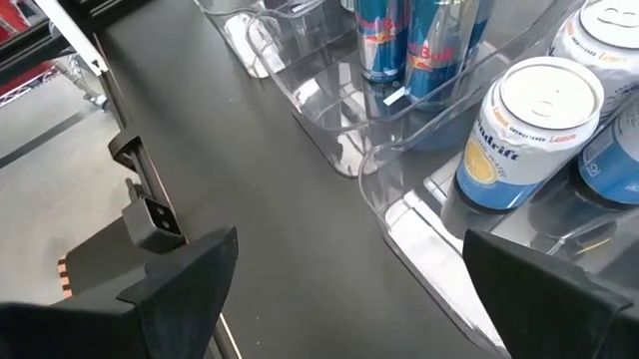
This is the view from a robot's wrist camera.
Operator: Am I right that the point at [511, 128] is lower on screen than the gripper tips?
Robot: no
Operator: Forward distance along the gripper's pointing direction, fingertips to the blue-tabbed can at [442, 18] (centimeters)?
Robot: 18.0
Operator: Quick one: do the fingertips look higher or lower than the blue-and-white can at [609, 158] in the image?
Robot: lower
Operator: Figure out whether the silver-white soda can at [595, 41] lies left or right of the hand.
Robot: right
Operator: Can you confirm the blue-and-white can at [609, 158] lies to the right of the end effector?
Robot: yes
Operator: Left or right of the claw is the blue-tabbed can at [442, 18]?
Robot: right
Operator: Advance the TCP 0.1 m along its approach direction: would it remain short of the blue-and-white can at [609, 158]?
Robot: yes
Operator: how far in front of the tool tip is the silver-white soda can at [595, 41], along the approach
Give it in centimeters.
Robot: 13.0
